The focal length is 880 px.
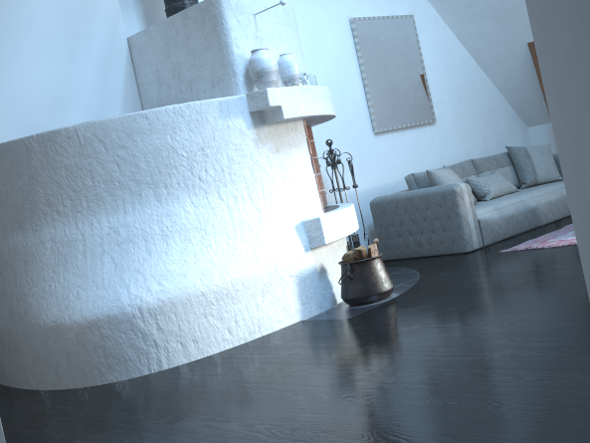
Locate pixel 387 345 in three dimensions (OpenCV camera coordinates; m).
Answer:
(0.49, 0.65, 4.64)

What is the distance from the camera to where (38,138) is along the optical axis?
5795 millimetres

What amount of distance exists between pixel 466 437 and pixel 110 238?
3271mm

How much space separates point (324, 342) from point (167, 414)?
1.17m

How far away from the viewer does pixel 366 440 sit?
3.17m

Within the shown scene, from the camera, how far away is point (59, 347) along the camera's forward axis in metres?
5.49

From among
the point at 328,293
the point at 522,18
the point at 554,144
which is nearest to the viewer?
the point at 328,293

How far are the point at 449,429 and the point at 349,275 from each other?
307cm

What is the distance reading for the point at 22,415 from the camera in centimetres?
502

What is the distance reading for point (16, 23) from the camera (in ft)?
20.8

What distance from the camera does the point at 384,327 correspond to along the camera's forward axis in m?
5.17

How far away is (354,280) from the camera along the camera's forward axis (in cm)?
613

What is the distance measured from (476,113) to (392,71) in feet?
4.66

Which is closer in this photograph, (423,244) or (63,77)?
(63,77)

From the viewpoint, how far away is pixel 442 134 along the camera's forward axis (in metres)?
9.54

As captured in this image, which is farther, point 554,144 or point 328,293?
point 554,144

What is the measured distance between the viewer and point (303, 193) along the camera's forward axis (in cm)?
636

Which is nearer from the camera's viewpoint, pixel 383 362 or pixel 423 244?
pixel 383 362

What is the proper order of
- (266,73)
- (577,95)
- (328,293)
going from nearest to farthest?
(577,95) → (266,73) → (328,293)

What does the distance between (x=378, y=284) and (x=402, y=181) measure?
10.2 ft

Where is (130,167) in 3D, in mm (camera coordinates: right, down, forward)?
(-1054, -349, 5749)

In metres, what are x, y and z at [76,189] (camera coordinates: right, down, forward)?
(-1.40, -0.21, 5.77)

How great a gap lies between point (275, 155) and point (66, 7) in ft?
6.50
